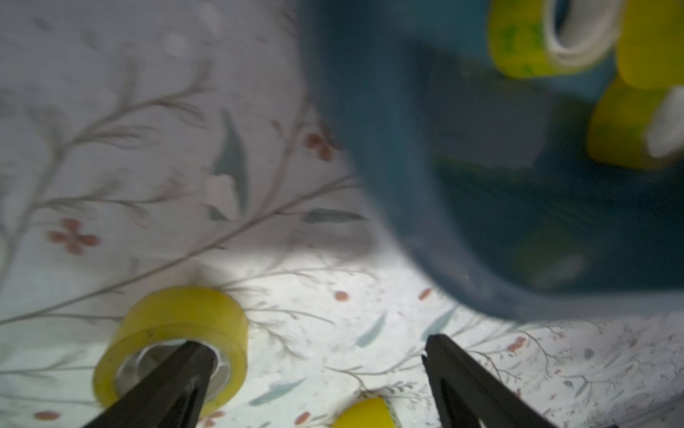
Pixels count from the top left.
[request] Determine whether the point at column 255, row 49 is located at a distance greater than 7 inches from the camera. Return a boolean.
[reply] False
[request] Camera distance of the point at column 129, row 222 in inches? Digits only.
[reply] 3.2
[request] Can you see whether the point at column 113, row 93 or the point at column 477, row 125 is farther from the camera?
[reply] point at column 477, row 125
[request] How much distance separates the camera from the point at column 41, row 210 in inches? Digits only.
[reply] 2.9
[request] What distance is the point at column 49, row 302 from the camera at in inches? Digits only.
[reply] 3.3
